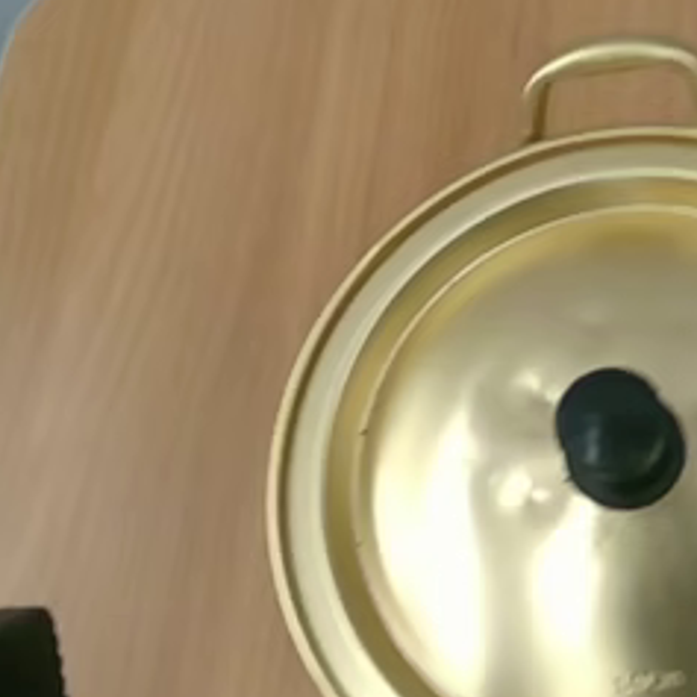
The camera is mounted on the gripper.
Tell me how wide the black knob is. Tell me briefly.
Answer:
Just about 1.0 inches.
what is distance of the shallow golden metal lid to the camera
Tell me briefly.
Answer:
Close to 10.6 inches.
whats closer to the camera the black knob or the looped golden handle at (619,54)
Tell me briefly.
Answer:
The black knob, it seems.
